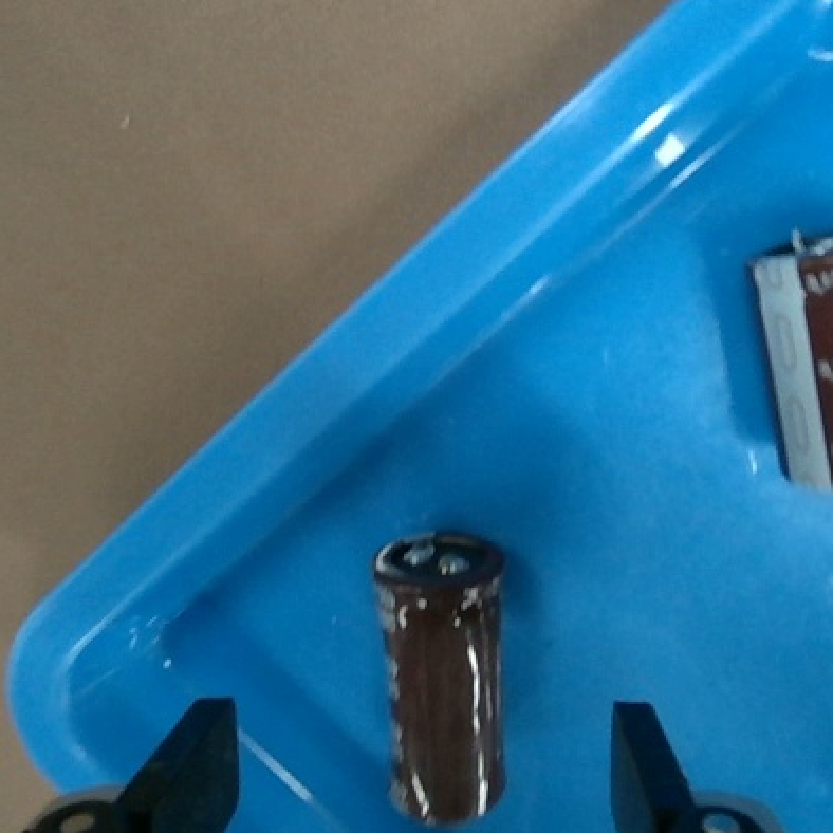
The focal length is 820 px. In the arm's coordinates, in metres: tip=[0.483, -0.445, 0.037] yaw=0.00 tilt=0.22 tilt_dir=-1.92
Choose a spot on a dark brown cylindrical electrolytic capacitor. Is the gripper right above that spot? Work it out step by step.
Dark brown cylindrical electrolytic capacitor: pixel (436, 580)
Where the gripper would land: (431, 715)
Offset right in the image ~ 0.002 m
Offset up in the image ~ 0.031 m
Image right, in the arm's axes = (cos(yaw), sin(yaw)) = (cos(0.00), sin(0.00)) = (1.000, 0.000)
Image up, in the arm's axes = (-sin(yaw), cos(yaw)) = (0.000, 1.000)
Move = offset right * image right + offset up * image up = 0.002 * (1.000, 0.000) + 0.031 * (0.000, 1.000) = (0.002, 0.031) m
New position = tip + move = (0.483, -0.445) + (0.002, 0.031) = (0.485, -0.414) m
Length of the move = sqrt(0.002**2 + 0.031**2) = 0.031 m
Lined up (within 0.02 m)? 0.031 >= 0.02, so no
